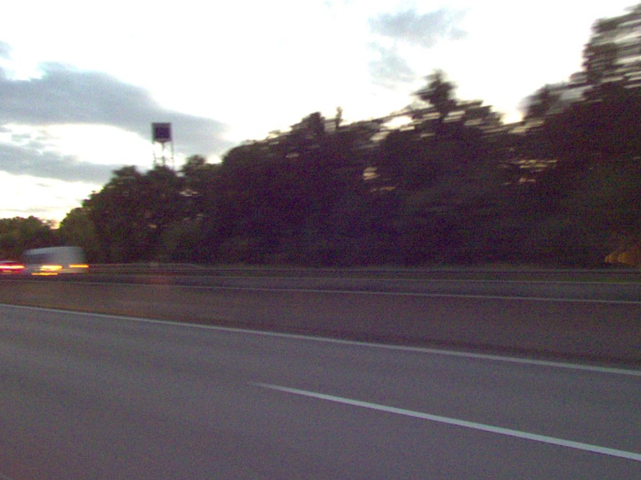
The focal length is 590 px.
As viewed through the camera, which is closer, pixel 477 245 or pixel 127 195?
pixel 477 245

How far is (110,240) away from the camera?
72.4 meters

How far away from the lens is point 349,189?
44688 mm

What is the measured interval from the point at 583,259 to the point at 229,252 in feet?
109

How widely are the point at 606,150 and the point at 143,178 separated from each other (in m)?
46.4

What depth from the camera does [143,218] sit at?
66806mm

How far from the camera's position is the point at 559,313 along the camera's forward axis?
8916mm

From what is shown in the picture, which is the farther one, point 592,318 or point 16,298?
point 16,298

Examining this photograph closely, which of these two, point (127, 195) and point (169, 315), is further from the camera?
point (127, 195)

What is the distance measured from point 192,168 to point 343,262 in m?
30.7

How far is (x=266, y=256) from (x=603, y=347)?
44.6 meters

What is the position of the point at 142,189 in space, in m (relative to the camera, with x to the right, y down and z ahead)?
(-19.34, -5.31, 65.29)

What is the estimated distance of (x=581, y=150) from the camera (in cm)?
3693

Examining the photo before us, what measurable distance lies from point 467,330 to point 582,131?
32628 mm

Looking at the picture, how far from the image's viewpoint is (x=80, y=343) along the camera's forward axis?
1127cm

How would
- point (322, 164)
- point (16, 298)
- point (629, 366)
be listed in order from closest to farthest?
point (629, 366)
point (16, 298)
point (322, 164)

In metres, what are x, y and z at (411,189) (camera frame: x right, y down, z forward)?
(6.37, -3.42, 41.56)

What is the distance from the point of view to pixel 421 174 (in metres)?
40.7

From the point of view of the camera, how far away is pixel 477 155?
145 ft

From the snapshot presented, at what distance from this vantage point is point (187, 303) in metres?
15.3

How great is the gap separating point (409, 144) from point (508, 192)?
8.14 metres

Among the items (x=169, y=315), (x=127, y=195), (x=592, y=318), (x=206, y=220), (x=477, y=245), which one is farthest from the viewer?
(x=127, y=195)

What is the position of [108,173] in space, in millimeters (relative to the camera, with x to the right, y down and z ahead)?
(-24430, -7439, 69275)
